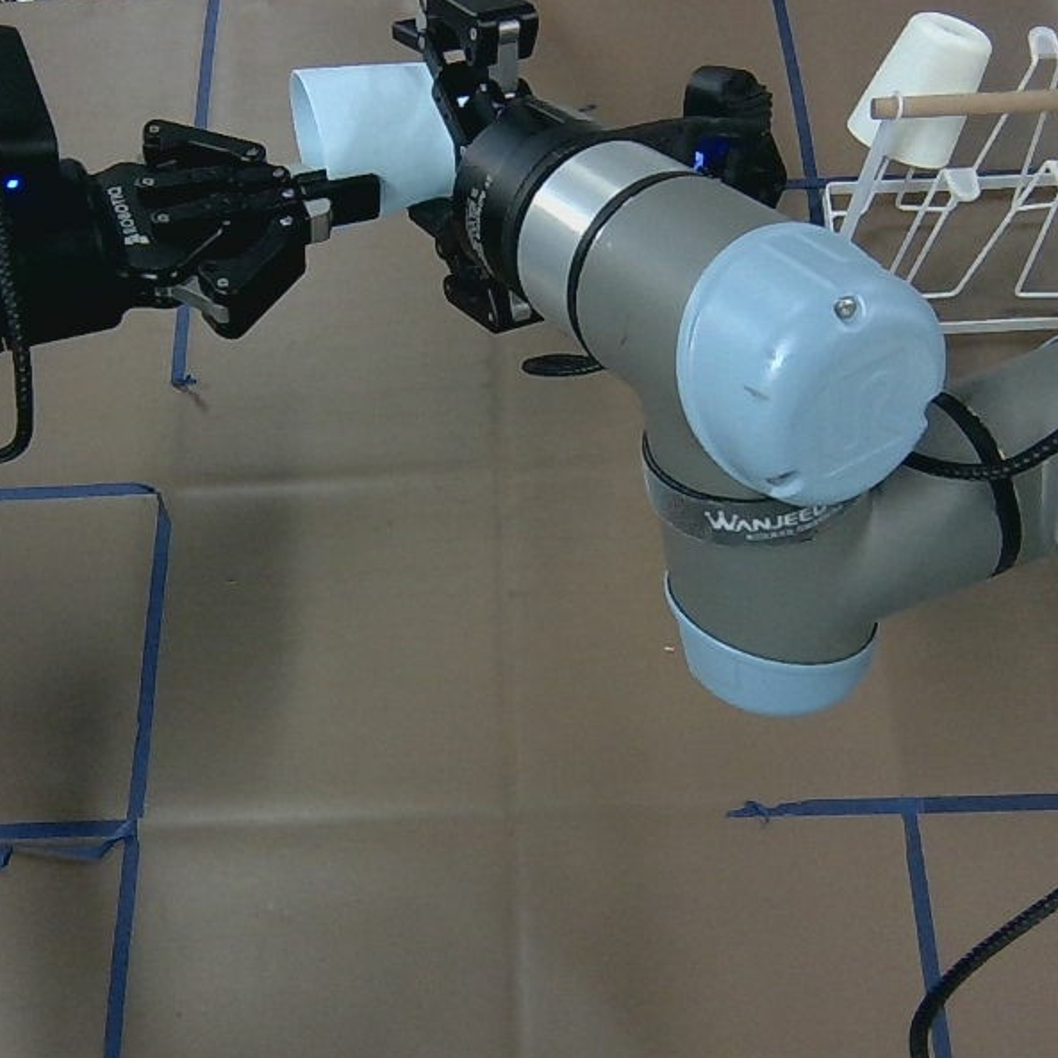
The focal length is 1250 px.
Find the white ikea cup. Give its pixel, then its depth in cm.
(935, 54), 81.9 cm
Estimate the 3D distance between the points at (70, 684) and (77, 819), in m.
0.09
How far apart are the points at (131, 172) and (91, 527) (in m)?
0.39
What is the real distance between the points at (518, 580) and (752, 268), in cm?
50.3
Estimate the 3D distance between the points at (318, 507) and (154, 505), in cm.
12.0
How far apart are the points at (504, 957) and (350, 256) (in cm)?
52.7
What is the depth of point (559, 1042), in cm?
73.0
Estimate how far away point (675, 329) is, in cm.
38.0
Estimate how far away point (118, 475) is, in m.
0.90
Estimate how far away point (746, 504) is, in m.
0.41
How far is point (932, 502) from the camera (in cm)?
44.1
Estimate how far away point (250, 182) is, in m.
0.56
